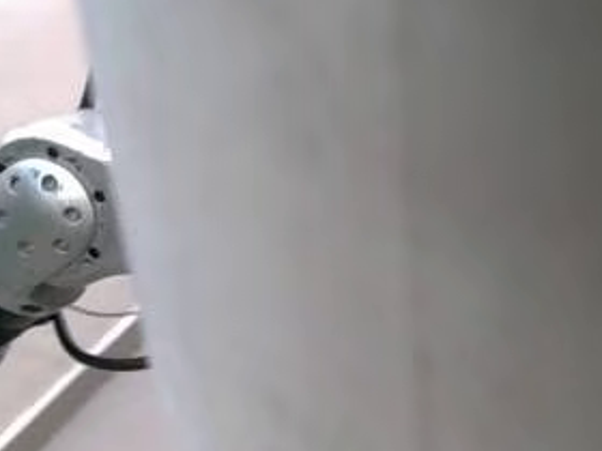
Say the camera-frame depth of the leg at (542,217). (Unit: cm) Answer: 4.2 centimetres.
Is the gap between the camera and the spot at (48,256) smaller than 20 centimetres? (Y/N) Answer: N.
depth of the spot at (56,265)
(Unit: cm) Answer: 33.1 centimetres.
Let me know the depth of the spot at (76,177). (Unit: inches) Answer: 12.7 inches.
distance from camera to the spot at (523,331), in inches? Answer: 1.7 inches.
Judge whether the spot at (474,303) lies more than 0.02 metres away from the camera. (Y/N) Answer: Y.
